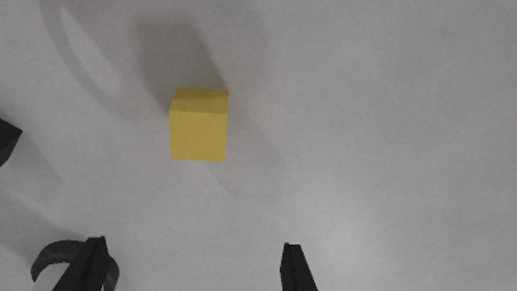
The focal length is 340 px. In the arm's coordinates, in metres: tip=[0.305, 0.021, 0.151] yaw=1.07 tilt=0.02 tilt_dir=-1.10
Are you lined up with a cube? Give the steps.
Cube: at (198, 124)
Spot straight below the gripper: (210, 127)
Offset right in the image: about -0.009 m
Offset up in the image: about 0.002 m
Image right, in the arm's axes = (cos(yaw), sin(yaw)) = (cos(1.07), sin(1.07)) = (0.480, 0.877)
Image up, in the arm's axes = (-sin(yaw), cos(yaw)) = (-0.877, 0.480)
Move = offset right * image right + offset up * image up = -0.009 * (0.480, 0.877) + 0.002 * (-0.877, 0.480) = (-0.006, -0.007) m
Goal = tip + move = (0.305, 0.021) + (-0.006, -0.007) = (0.299, 0.014) m
Length of the move = sqrt((-0.006)^2 + (-0.007)^2) = 0.009 m
Lined up (within 0.02 m)? 0.009 < 0.02, so yes
